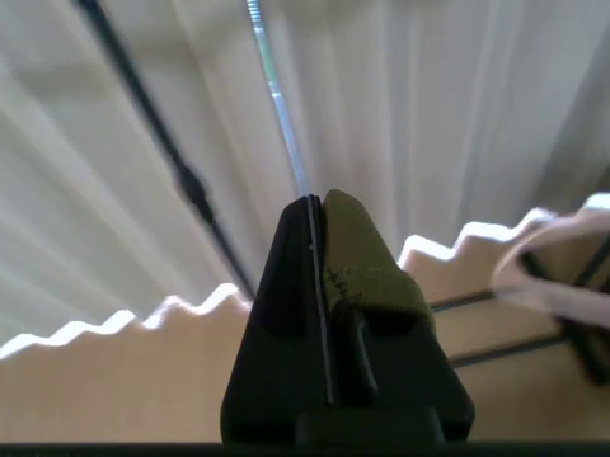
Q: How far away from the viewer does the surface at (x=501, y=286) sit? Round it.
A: ~48 in
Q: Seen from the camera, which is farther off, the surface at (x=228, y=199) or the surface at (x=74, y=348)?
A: the surface at (x=74, y=348)
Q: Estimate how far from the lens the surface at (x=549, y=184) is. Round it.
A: ~45 in
